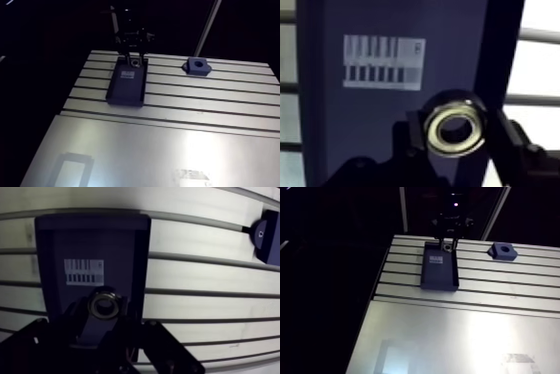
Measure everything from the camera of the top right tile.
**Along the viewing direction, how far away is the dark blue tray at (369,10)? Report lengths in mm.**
around 216 mm

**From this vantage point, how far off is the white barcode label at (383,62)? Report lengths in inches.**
around 9.1 in

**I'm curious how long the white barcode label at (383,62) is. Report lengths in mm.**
around 51 mm

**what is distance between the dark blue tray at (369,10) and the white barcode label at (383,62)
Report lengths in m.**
around 0.035 m

